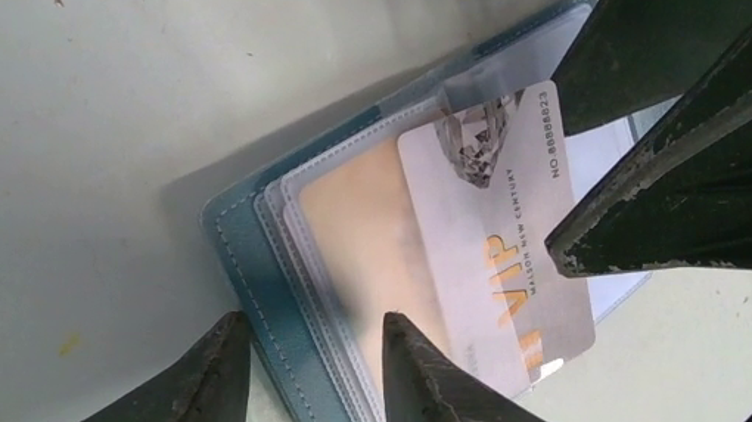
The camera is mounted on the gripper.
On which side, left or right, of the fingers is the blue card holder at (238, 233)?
Left
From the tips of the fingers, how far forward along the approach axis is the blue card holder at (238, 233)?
1.4 cm
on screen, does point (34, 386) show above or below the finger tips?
Below
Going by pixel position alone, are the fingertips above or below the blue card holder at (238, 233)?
Below
